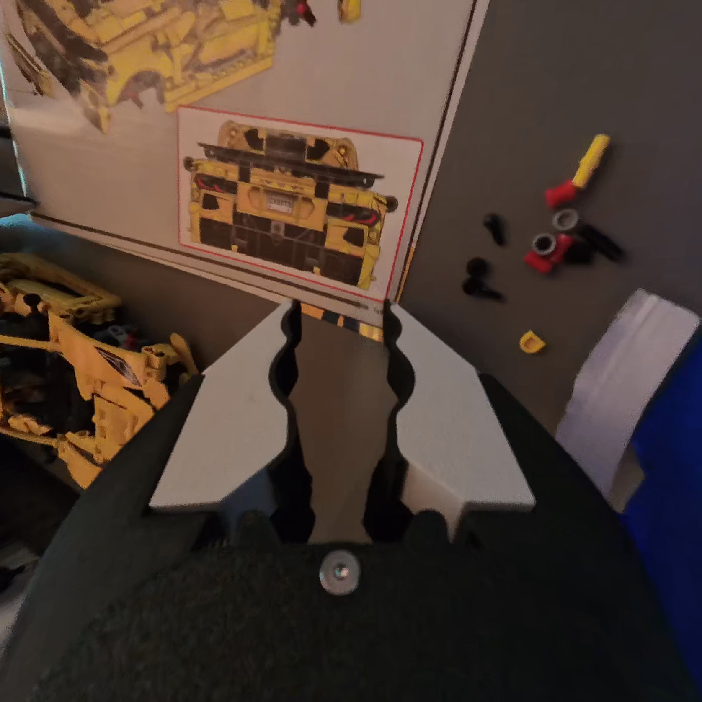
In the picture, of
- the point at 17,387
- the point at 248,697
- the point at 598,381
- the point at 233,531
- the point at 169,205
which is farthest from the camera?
the point at 17,387

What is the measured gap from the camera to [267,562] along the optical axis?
0.169 feet

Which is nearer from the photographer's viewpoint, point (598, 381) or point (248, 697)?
point (248, 697)

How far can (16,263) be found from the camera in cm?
23.5

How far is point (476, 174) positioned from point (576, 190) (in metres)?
0.036

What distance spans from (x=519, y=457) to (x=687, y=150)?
0.389ft

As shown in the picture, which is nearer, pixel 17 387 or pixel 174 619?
pixel 174 619

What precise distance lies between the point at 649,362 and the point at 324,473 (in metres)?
0.169

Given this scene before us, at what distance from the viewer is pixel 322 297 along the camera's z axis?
0.173 meters

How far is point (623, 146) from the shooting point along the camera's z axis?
11.3 cm

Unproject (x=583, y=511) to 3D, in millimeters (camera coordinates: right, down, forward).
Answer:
(42, 29, 63)

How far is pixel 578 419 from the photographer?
138mm

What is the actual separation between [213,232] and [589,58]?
0.174 meters

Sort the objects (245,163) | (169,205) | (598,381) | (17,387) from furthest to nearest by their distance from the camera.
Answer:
(17,387), (169,205), (245,163), (598,381)

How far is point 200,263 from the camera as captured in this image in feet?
0.632

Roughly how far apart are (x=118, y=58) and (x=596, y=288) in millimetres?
246

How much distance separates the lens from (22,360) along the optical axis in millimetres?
227

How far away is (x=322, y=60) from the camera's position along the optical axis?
5.37 inches

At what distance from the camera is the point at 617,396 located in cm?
13.3

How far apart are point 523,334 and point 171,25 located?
21.2 centimetres

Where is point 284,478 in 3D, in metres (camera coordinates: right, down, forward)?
(-0.014, 0.027, 0.072)

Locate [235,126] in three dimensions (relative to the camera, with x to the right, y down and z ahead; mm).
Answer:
(-56, -109, 158)

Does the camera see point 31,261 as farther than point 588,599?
Yes
